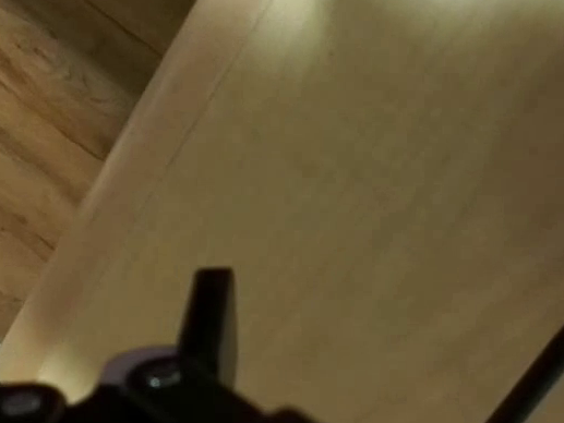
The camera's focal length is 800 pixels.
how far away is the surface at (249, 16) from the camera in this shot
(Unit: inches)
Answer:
10.2 inches
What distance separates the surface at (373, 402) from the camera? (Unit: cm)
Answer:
28.5 centimeters
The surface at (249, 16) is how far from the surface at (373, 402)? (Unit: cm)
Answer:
14.1 centimeters
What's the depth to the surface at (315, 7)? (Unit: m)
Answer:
0.250 meters
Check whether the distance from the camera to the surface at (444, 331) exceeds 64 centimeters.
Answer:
nope
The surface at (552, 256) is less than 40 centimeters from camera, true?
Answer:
yep
